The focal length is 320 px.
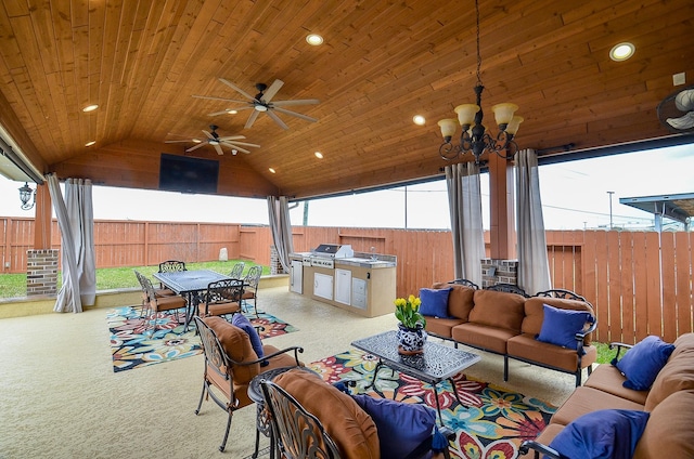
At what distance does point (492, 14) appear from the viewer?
8.36ft

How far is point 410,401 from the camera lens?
2.75 metres

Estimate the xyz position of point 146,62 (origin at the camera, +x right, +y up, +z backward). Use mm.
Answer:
(-1934, 1620, -3059)

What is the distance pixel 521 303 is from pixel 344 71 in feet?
10.7

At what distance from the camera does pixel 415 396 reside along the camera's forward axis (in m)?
2.83

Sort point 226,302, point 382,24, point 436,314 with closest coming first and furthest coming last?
1. point 382,24
2. point 436,314
3. point 226,302

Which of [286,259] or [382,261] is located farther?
[286,259]

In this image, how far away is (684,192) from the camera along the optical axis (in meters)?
3.22

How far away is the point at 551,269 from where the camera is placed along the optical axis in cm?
431

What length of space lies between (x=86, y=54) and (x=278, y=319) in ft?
13.5

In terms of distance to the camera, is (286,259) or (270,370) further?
(286,259)

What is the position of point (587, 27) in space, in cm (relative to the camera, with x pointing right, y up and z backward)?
(190, 160, -251)

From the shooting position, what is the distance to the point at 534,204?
3.95 meters

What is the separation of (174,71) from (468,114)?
316 cm

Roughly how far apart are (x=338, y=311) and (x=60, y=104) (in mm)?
4784

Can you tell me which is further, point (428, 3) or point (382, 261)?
point (382, 261)

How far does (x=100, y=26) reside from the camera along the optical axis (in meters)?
2.18

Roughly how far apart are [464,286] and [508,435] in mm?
2014

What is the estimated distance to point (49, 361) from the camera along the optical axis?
11.8 ft

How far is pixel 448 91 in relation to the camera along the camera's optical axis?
3.58 m

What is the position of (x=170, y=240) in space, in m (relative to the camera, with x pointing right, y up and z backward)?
(-4.55, -0.29, -8.16)

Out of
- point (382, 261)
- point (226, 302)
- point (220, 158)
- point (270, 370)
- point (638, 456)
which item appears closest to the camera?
point (638, 456)

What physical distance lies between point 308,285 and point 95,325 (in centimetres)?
373
